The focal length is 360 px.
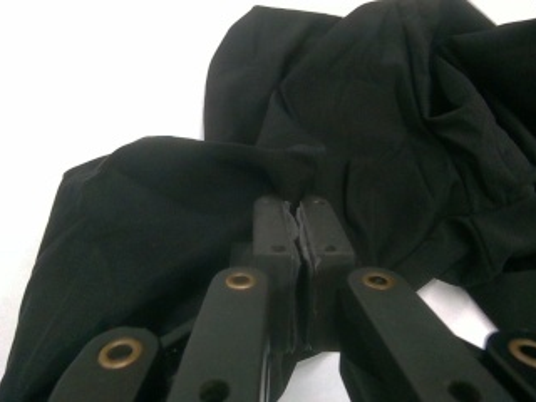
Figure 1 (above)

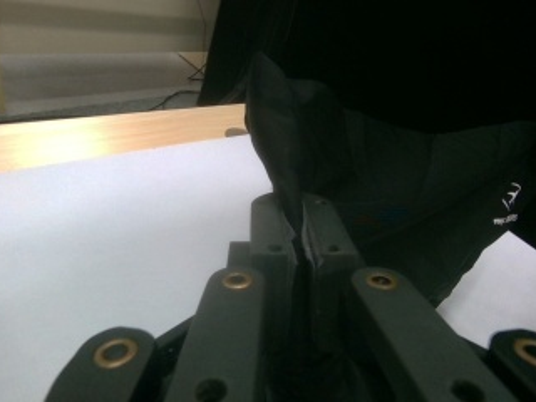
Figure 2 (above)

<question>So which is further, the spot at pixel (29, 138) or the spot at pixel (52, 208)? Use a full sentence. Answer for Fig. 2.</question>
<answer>Of the spot at pixel (29, 138) and the spot at pixel (52, 208), the one sitting further away is the spot at pixel (29, 138).</answer>
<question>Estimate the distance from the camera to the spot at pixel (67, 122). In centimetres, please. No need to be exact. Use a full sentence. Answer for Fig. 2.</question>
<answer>Looking through the camera, the spot at pixel (67, 122) is about 41 cm away.</answer>
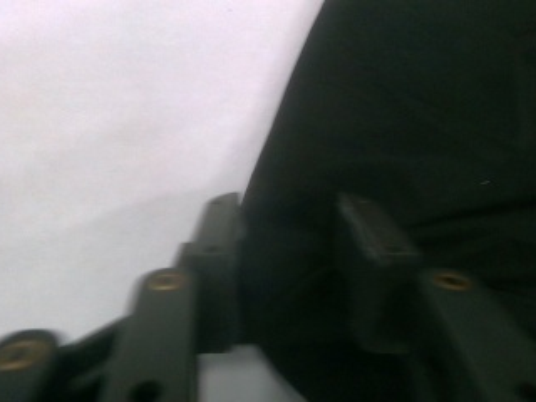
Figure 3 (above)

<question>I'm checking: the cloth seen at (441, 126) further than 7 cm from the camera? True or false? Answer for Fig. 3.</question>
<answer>true</answer>
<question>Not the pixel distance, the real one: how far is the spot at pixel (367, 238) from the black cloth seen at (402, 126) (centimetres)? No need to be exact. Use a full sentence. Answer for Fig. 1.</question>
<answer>The spot at pixel (367, 238) and the black cloth seen at (402, 126) are 7 cm apart.</answer>
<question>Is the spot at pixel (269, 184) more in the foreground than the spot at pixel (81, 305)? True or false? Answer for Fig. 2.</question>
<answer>false</answer>
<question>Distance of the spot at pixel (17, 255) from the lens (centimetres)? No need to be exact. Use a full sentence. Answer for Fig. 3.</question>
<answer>The distance between the camera and the spot at pixel (17, 255) comes out to 10 cm.</answer>
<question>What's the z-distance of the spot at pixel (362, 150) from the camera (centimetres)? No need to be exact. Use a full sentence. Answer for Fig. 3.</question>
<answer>The camera depth at the spot at pixel (362, 150) is 12 cm.</answer>
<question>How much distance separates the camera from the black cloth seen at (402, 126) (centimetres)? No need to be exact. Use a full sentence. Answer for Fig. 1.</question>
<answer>The depth of the black cloth seen at (402, 126) is 19 cm.</answer>
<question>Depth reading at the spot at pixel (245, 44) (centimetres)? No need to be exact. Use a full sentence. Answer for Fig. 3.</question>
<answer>The camera depth at the spot at pixel (245, 44) is 13 cm.</answer>
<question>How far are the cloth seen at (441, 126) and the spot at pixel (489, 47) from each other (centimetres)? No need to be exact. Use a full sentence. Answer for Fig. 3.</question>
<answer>distance from the cloth seen at (441, 126) to the spot at pixel (489, 47) is roughly 6 cm</answer>
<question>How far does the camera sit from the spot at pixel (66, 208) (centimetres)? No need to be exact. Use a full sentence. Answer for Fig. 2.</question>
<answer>The distance from the camera to the spot at pixel (66, 208) is 30 cm.</answer>
